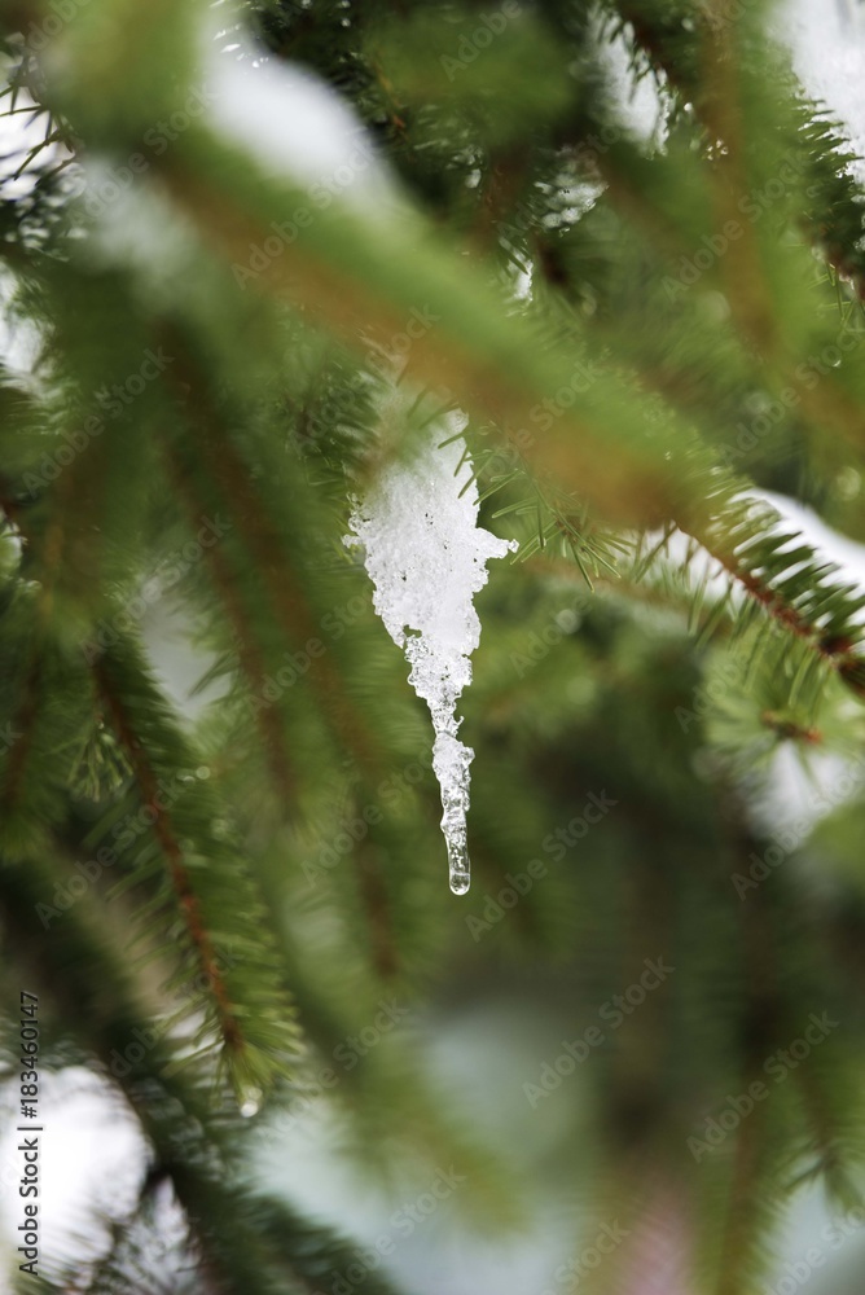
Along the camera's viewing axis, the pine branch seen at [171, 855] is 26.2 centimetres out.
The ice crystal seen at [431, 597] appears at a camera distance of 24.3 centimetres.
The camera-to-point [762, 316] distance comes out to 23.5 centimetres.
